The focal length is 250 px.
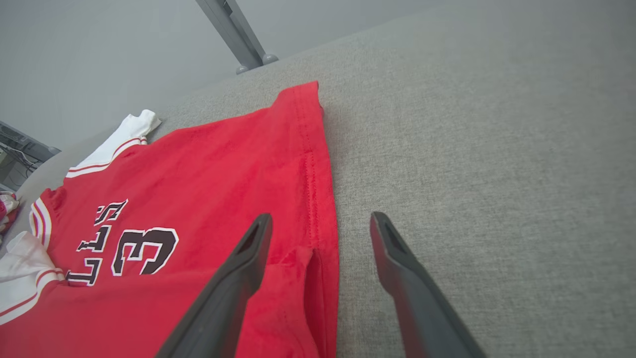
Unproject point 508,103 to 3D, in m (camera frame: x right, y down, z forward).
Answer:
(0.126, -0.063, 0.160)

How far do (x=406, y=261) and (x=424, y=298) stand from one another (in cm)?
1.4

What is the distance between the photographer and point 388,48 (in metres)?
0.238

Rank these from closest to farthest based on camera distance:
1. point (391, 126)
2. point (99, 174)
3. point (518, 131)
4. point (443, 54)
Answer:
point (518, 131), point (391, 126), point (443, 54), point (99, 174)

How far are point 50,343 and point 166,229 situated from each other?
0.434 ft

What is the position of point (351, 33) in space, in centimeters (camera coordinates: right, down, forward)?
(6.7, -33.9, 50.3)

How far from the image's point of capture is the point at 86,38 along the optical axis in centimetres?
53.6

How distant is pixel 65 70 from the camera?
23.91 inches

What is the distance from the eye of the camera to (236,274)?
0.249ft

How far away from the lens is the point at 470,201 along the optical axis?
13.8cm

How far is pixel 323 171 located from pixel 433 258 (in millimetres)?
85

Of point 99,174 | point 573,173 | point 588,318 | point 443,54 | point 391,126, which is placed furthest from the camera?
point 99,174

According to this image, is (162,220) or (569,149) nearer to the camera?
(569,149)

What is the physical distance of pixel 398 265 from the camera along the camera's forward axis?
0.077 m

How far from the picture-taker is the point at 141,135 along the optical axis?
0.299 metres

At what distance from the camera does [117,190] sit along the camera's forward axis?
250 millimetres

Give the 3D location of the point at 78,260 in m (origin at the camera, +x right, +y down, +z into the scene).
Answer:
(-0.235, 0.062, 0.231)

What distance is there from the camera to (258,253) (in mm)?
85

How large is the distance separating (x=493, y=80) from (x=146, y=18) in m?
0.651

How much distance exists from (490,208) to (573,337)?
6.6 cm

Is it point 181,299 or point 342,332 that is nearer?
point 342,332

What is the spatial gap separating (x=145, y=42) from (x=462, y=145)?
2.278 ft

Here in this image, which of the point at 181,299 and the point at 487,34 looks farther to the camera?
the point at 487,34
